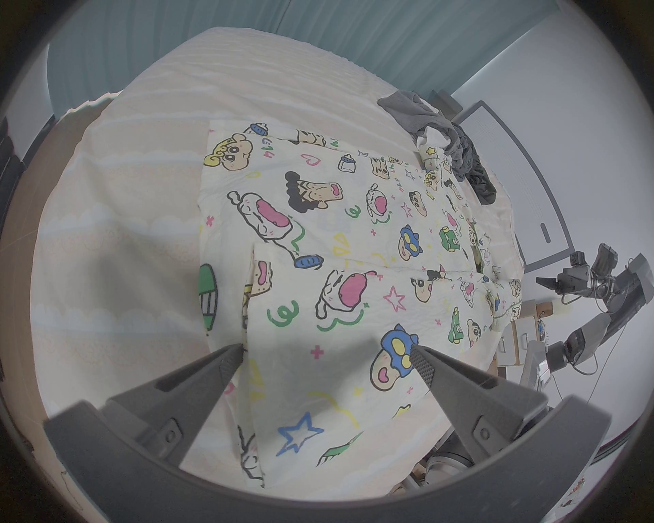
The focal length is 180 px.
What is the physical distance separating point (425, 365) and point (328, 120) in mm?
323

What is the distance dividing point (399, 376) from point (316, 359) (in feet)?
0.217

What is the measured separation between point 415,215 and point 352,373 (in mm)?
226

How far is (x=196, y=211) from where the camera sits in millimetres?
111

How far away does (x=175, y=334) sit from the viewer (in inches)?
3.21

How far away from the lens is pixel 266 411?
0.067 meters

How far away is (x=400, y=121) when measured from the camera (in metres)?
0.412

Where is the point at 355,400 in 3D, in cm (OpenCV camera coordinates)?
(1.7, 8.3, 8.9)

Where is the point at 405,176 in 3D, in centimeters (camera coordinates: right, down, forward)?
(13.3, -14.5, 26.7)

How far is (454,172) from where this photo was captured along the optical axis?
1.440 feet

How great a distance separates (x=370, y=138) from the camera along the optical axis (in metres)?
0.271

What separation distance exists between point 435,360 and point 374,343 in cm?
5.2

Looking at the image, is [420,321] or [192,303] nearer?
[192,303]

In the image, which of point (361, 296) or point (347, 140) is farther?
point (347, 140)

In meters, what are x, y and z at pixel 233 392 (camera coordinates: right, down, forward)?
(-0.056, 0.079, 0.084)

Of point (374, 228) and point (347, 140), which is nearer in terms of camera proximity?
point (374, 228)

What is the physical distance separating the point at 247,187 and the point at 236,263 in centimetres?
6.5

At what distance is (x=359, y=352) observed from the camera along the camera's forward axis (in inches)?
4.16

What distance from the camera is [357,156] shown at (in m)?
0.219

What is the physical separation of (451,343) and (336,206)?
0.198 metres

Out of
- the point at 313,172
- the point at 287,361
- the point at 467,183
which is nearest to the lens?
the point at 287,361

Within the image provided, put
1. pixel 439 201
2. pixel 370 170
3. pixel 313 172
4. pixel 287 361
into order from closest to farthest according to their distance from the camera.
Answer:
pixel 287 361 < pixel 313 172 < pixel 370 170 < pixel 439 201

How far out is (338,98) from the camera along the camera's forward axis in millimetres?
292
